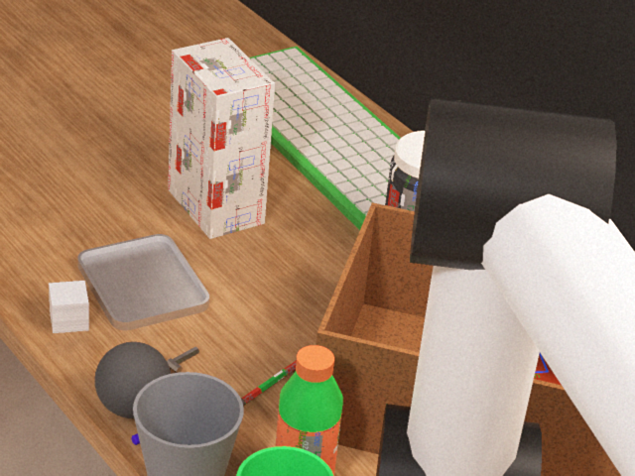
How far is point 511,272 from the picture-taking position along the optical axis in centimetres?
93.9

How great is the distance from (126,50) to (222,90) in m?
0.42

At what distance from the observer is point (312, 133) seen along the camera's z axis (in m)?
1.75

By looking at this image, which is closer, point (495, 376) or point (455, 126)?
point (455, 126)

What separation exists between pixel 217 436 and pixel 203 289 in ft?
0.73

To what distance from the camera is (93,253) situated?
1.56 m

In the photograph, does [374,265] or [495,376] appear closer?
[495,376]

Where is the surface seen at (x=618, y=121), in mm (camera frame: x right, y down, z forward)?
(328, -127, 1714)

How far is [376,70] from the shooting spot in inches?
80.65

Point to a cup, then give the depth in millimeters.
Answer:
[188, 422], 1342 millimeters

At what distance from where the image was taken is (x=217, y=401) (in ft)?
4.34

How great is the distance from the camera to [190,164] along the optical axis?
5.237 feet

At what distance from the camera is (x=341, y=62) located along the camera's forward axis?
6.913ft

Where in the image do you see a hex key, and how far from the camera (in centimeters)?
(182,358), 144.5 centimeters

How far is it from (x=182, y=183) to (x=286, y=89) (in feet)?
0.80

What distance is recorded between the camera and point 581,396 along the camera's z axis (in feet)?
2.95

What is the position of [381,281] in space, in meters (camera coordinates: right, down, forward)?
(0.061, 0.041, 1.513)

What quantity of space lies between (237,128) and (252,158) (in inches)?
1.75

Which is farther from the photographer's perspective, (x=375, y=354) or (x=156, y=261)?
(x=156, y=261)
